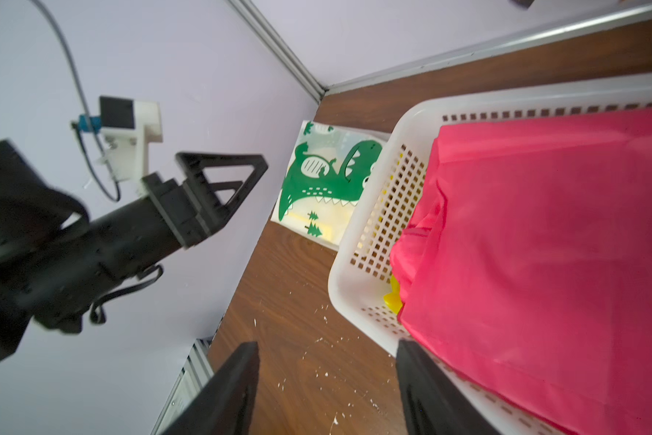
**What forward advance puts the fingertips level with the pink folded raincoat @ (543, 224)? A rough figure will do.**
12 cm

**Given the gripper's current pointing direction, how far ahead of the fingertips is the basket @ (346, 288)? A rough figure will do.**
17 cm

**I'm aiming for the basket @ (346, 288): left or right from here?**
Right

